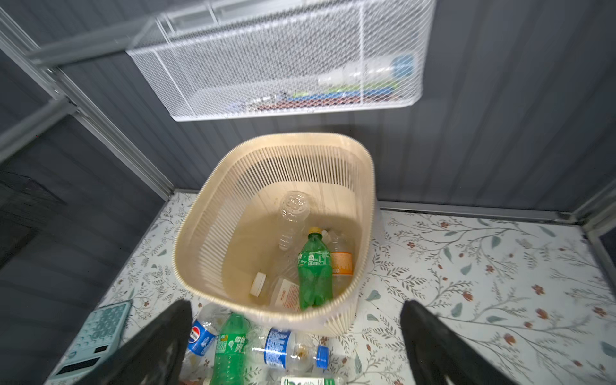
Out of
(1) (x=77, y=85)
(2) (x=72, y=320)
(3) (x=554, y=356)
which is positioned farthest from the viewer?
(2) (x=72, y=320)

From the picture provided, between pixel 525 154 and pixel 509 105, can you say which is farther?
pixel 525 154

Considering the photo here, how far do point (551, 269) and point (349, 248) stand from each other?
14.77 inches

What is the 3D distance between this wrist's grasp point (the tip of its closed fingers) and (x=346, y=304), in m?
0.13

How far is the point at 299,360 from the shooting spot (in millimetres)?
383

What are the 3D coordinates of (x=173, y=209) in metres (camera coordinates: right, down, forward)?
(-0.431, 0.074, 0.758)

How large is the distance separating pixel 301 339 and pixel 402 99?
43.4cm

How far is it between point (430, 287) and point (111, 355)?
0.52m

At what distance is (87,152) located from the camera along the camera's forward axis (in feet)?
2.04

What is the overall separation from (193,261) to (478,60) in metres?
0.48

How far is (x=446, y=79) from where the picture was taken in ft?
1.12

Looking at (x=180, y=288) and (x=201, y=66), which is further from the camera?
(x=180, y=288)

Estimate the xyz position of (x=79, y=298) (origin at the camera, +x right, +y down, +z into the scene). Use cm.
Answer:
(-62.4, 29.9, 61.8)

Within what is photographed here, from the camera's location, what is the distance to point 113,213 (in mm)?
692

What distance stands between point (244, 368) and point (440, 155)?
564 mm

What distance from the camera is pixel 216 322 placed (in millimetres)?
457

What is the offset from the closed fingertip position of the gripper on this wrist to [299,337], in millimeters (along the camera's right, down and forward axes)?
(6, 230, 336)

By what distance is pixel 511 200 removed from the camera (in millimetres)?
493

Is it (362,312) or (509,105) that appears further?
(362,312)

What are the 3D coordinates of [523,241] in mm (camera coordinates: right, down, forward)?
(468, 105, 446)

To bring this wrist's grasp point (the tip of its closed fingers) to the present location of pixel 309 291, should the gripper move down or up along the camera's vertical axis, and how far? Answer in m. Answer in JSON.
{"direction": "down", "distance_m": 0.124}

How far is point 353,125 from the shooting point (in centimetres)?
44.9

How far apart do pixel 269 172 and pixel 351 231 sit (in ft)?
0.67

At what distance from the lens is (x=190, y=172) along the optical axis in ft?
2.46

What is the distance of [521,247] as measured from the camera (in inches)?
17.39

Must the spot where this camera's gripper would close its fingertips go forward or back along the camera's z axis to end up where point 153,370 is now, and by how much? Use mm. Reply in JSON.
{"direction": "back", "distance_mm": 22}

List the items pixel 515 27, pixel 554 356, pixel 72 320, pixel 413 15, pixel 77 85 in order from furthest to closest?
1. pixel 72 320
2. pixel 77 85
3. pixel 554 356
4. pixel 515 27
5. pixel 413 15
